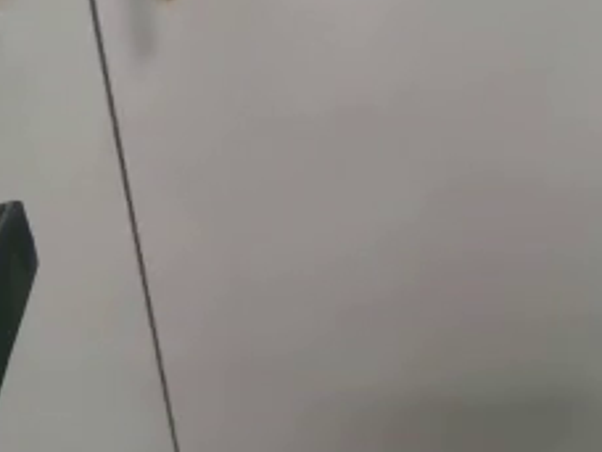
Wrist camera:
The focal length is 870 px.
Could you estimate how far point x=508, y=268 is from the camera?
52.2 cm.
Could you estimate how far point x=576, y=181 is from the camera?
47.4 cm.
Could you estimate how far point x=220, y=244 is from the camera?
50.7 cm.
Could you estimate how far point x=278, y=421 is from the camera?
63.8 cm.
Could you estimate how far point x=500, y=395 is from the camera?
61.2 cm.
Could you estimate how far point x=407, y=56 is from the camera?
41.9 cm.
